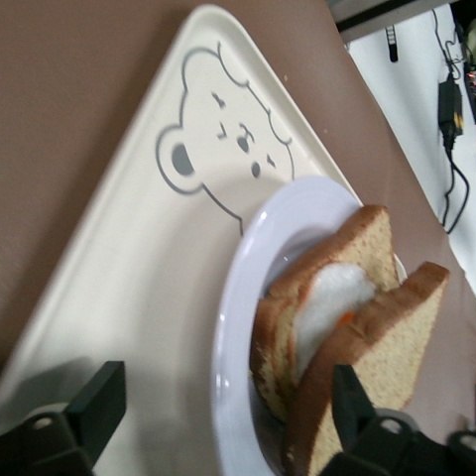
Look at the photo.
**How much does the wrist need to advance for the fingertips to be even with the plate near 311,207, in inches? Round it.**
It's 3 in.

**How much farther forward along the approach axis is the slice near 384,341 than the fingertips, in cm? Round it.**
6 cm in the pointing direction.

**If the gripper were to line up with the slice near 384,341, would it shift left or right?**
Right, I think.

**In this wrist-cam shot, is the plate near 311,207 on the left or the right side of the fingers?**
Going by the photo, right.

